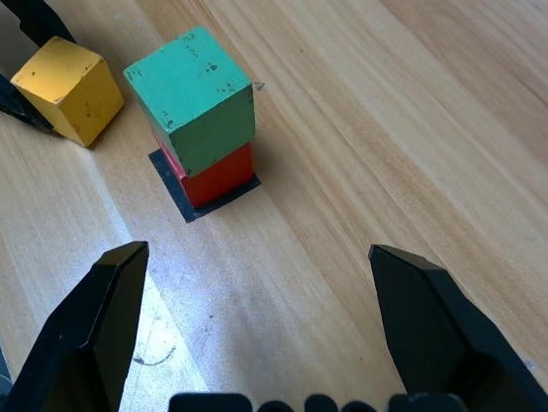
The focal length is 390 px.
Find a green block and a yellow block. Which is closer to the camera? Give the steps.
Green block: pixel (195, 94), depth ~ 16.2 cm
Yellow block: pixel (67, 81), depth ~ 22.1 cm
Compare the depths: 16.2 < 22.1
Closer: green block
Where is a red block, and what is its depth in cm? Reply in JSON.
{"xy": [229, 172], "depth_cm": 21.2}
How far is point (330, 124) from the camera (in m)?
0.239
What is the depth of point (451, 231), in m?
0.209
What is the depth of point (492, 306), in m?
0.194
